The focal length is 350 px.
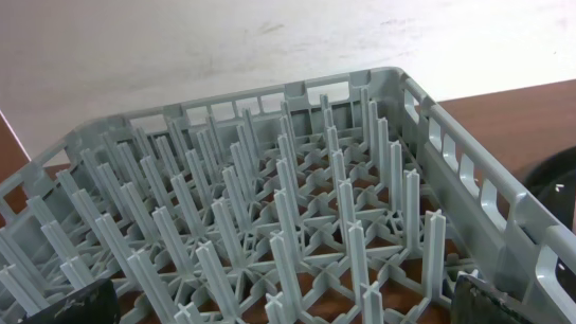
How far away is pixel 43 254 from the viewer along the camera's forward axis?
37.9 cm

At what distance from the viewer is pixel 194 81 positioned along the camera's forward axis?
1.962ft

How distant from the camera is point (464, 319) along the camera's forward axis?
88mm

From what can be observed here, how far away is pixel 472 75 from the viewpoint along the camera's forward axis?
582 millimetres

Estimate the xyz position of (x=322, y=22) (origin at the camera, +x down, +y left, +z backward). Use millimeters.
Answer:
(-219, -54, -549)

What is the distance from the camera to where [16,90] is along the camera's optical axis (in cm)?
61.4

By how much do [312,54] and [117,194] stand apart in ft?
1.20

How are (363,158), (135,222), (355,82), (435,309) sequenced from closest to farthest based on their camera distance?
(435,309) → (135,222) → (363,158) → (355,82)

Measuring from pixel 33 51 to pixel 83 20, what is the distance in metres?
0.11

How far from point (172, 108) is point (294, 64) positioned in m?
0.21

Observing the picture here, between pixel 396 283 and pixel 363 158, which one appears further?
pixel 363 158

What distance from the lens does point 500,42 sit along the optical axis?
55.6 cm

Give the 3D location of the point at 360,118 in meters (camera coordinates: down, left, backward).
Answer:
(-0.066, -0.109, -0.521)

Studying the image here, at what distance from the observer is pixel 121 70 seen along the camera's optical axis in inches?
23.36

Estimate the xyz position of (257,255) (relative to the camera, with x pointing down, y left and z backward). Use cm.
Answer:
(9.1, 2.9, -32.9)

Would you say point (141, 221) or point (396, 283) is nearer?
point (396, 283)

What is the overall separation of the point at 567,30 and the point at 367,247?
1.702 ft

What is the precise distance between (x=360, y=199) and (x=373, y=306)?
19.8 centimetres

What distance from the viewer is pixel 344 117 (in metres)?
0.53

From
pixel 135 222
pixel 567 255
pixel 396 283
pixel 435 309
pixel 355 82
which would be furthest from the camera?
pixel 355 82

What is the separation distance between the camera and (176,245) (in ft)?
1.01

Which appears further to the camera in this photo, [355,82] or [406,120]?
[355,82]
